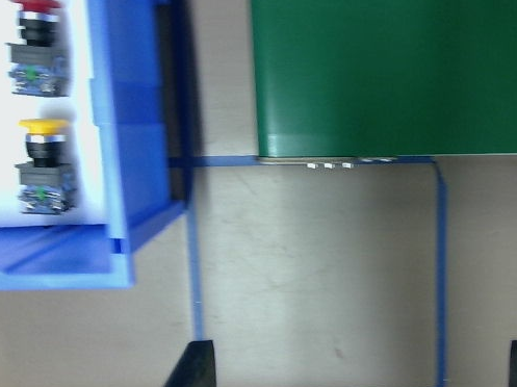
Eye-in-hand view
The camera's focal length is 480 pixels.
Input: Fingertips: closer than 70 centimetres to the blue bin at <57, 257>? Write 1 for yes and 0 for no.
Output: 1
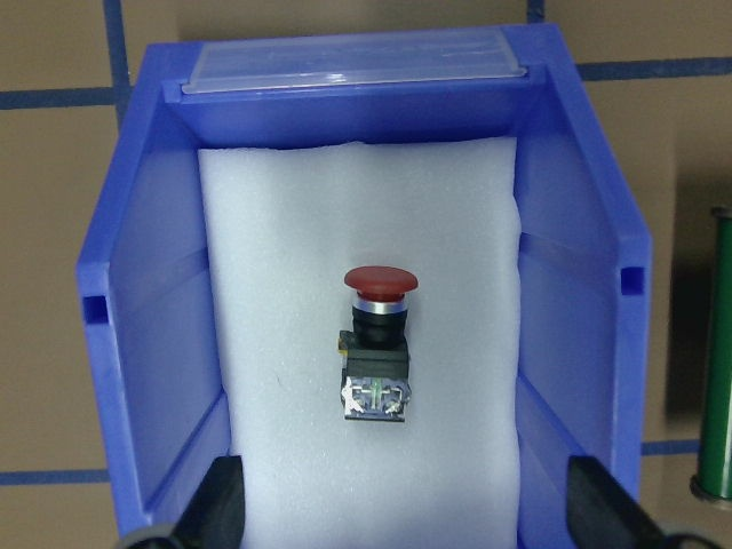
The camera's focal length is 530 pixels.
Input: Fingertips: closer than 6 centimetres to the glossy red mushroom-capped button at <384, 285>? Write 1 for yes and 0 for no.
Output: 0
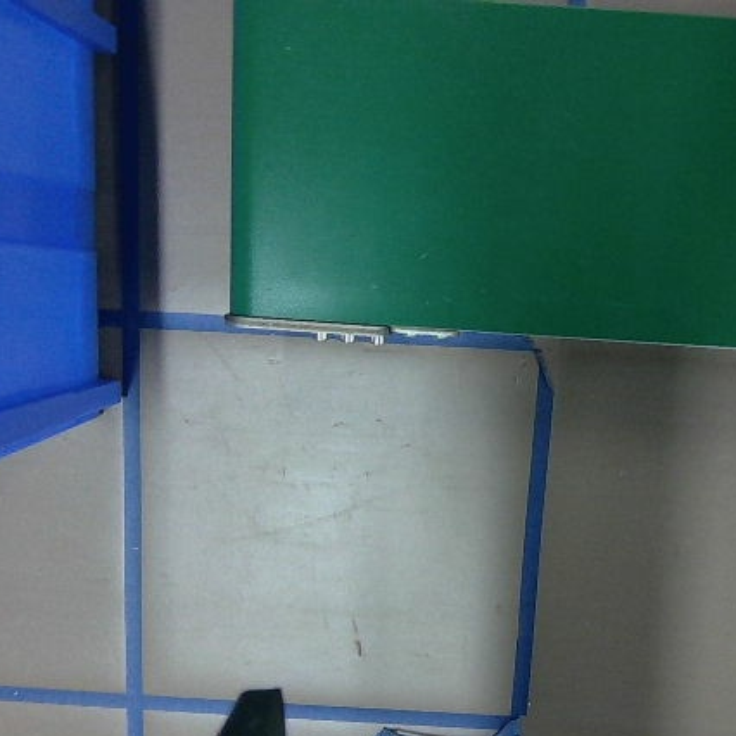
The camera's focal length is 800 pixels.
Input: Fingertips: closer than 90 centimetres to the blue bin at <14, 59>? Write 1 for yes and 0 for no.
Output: 1
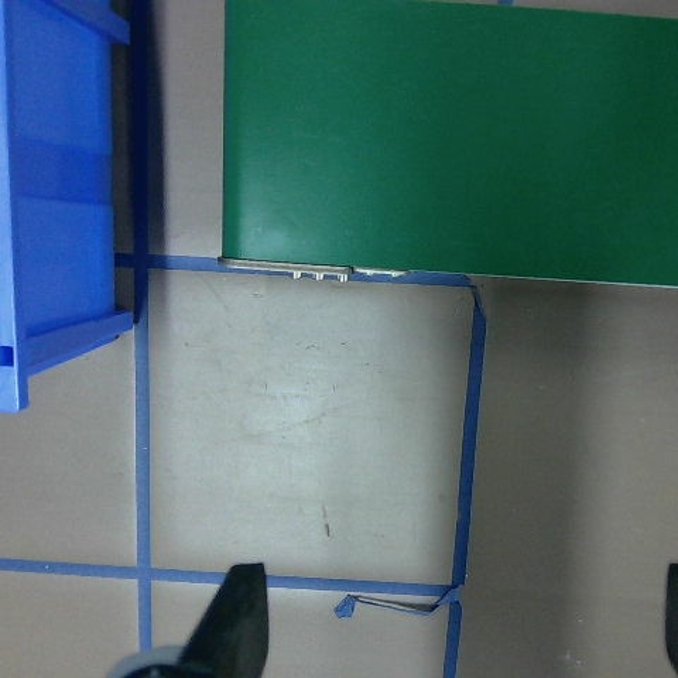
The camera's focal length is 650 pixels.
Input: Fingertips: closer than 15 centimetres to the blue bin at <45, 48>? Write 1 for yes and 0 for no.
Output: 0
